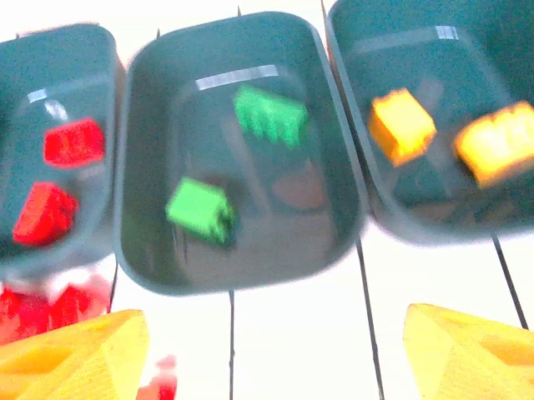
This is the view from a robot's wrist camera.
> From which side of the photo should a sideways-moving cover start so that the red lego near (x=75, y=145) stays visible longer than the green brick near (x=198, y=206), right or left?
right
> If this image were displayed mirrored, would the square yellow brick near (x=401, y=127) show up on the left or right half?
left
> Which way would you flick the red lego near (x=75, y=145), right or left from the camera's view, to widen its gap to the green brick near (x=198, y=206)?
left
